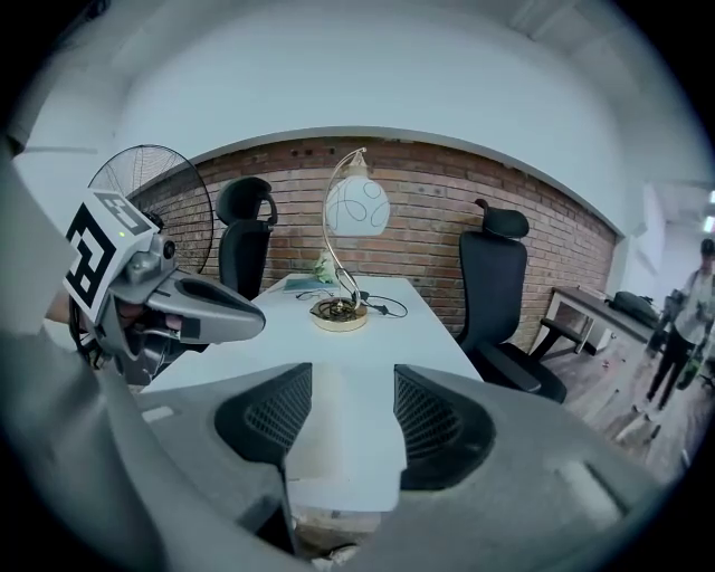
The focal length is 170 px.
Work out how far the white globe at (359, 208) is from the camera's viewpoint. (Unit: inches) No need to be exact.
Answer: 11
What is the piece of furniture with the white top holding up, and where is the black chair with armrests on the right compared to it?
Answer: A lamp stands on the white table, and the chair is to the right of the table.
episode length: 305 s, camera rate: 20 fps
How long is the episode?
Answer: 305 s
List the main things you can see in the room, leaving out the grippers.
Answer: table, lamp, two office chairs, fan, brick wall, side desk, person
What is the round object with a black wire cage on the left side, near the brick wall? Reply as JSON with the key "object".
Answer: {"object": "fan"}
